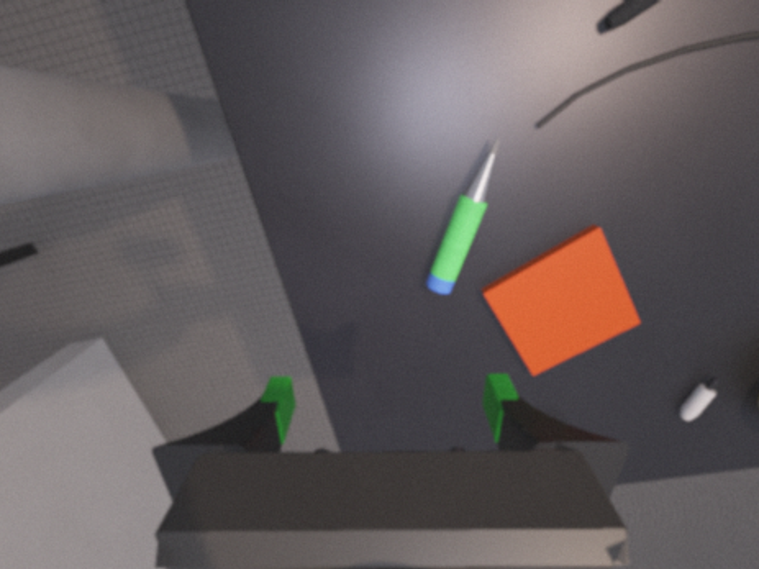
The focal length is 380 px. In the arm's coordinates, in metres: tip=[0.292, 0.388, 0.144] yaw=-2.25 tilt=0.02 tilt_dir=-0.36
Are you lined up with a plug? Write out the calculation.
Plug: pixel (699, 399)
Spot straight below the gripper: (388, 270)
Offset right in the picture ≈ 0.254 m
Offset up in the picture ≈ -0.111 m
Picture right, in the arm's axes = (cos(yaw), sin(yaw)) = (cos(-2.25), sin(-2.25)) = (-0.628, -0.778)
Picture up, in the arm's axes = (-sin(yaw), cos(yaw)) = (0.778, -0.628)
Move = offset right × picture right + offset up × picture up = 0.254 × (-0.628, -0.778) + (-0.111) × (0.778, -0.628) = (-0.246, -0.128) m
New position = tip + move = (0.292, 0.388) + (-0.246, -0.128) = (0.046, 0.260) m
Length of the move = √((-0.246)² + (-0.128)²) = 0.277 m
Lined up (within 0.02 m)? 0.277 ≥ 0.02, so no
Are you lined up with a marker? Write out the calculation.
Marker: pixel (463, 227)
Spot straight below the gripper: (388, 270)
Offset right in the picture ≈ 0.047 m
Offset up in the picture ≈ 0.036 m
Picture right, in the arm's axes = (cos(yaw), sin(yaw)) = (cos(-2.25), sin(-2.25)) = (-0.628, -0.778)
Picture up, in the arm's axes = (-sin(yaw), cos(yaw)) = (0.778, -0.628)
Move = offset right × picture right + offset up × picture up = 0.047 × (-0.628, -0.778) + 0.036 × (0.778, -0.628) = (-0.002, -0.059) m
New position = tip + move = (0.292, 0.388) + (-0.002, -0.059) = (0.290, 0.329) m
Length of the move = √((-0.002)² + (-0.059)²) = 0.059 m
Lined up (within 0.02 m)? 0.059 ≥ 0.02, so no
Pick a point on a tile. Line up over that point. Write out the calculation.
Tile: pixel (563, 300)
Spot straight below the gripper: (388, 270)
Offset right in the picture ≈ 0.125 m
Offset up in the picture ≈ -0.021 m
Picture right, in the arm's axes = (cos(yaw), sin(yaw)) = (cos(-2.25), sin(-2.25)) = (-0.628, -0.778)
Picture up, in the arm's axes = (-sin(yaw), cos(yaw)) = (0.778, -0.628)
Move = offset right × picture right + offset up × picture up = 0.125 × (-0.628, -0.778) + (-0.021) × (0.778, -0.628) = (-0.095, -0.084) m
New position = tip + move = (0.292, 0.388) + (-0.095, -0.084) = (0.197, 0.304) m
Length of the move = √((-0.095)² + (-0.084)²) = 0.127 m
Lined up before the move (within 0.02 m)? 0.127 ≥ 0.02, so no
